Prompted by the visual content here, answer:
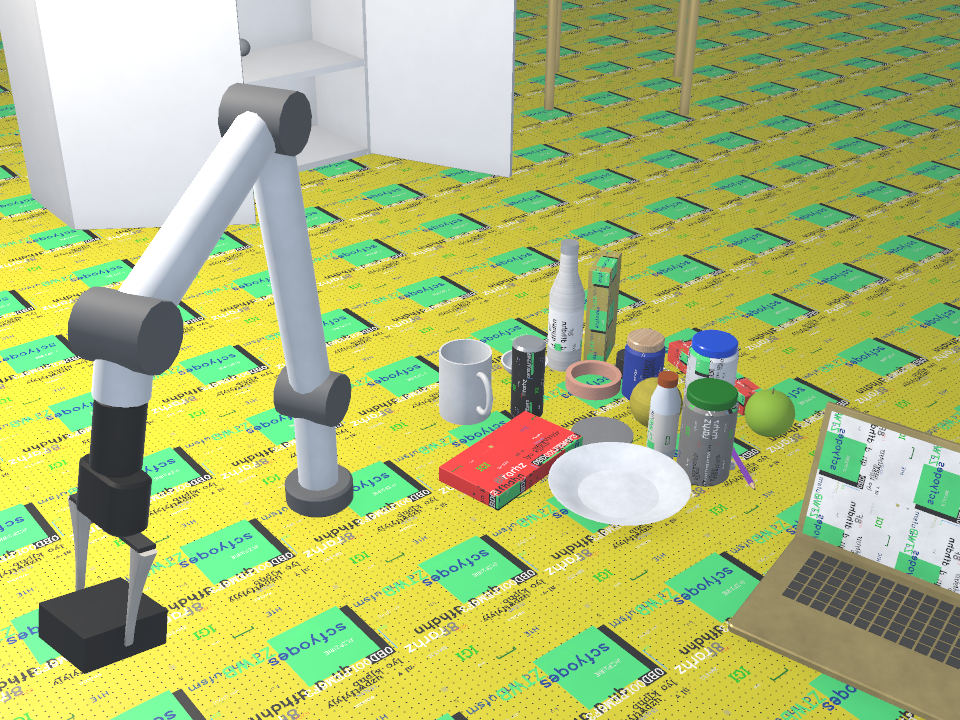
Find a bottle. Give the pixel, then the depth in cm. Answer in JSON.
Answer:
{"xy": [664, 415], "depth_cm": 175.7}

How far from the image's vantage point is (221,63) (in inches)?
94.15

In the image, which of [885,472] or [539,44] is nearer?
[885,472]

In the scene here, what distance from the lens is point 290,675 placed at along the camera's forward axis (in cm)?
139.6

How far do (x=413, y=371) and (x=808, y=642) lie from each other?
85.0 cm

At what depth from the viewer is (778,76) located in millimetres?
3628

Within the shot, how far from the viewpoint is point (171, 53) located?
93.34 inches

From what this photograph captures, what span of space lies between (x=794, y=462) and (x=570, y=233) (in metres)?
0.917

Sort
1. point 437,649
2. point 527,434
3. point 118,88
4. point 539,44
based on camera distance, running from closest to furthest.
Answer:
point 437,649, point 527,434, point 118,88, point 539,44

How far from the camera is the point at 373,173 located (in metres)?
2.858

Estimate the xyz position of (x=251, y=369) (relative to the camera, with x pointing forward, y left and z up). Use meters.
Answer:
(2.025, 0.396, -0.016)

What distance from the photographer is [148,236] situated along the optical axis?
2514 millimetres

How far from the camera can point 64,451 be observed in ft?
5.910

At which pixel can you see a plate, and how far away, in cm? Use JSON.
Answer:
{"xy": [619, 483], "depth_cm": 173.7}

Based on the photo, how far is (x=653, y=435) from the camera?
178.3 centimetres

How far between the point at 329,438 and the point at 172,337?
0.502 m

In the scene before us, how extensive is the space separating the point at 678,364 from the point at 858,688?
30.11 inches

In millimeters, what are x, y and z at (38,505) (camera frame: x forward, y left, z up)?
(1682, 635, -209)

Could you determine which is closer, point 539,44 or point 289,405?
point 289,405
